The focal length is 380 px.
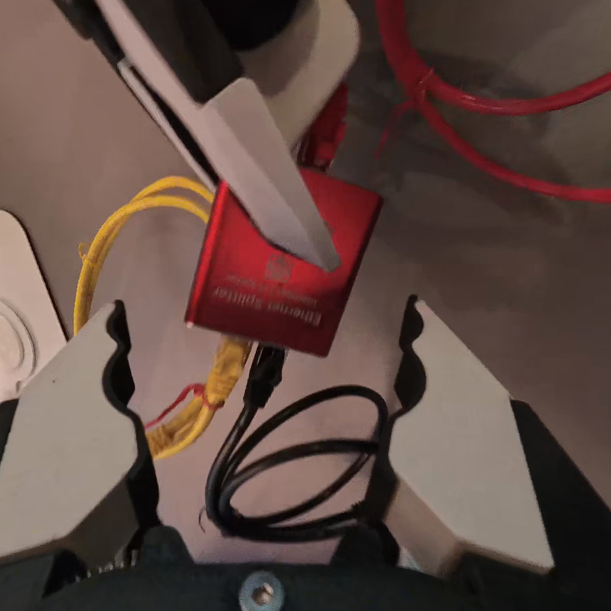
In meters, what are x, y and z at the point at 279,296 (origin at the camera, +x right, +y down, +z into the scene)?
(-0.010, -0.002, 0.135)

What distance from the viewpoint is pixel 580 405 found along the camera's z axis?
21.7 cm

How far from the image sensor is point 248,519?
17.2 centimetres

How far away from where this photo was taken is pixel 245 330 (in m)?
0.134

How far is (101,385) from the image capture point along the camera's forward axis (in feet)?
0.272

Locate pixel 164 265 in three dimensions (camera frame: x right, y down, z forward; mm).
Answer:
(-106, -28, 271)

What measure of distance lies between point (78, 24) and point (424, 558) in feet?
0.608

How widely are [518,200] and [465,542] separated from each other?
0.610ft

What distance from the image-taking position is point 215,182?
0.469ft

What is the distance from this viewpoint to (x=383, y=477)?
0.069 m

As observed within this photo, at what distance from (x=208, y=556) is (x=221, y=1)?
1.338ft

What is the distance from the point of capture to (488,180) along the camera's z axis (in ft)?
0.672

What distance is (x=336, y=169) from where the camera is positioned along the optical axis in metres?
0.223

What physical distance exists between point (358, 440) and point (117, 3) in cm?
23.4

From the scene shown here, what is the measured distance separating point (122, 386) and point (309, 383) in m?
0.185

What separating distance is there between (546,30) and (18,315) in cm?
41.9

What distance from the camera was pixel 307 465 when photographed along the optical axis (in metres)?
0.278

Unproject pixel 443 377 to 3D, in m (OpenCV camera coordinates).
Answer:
(0.033, 0.018, 0.095)
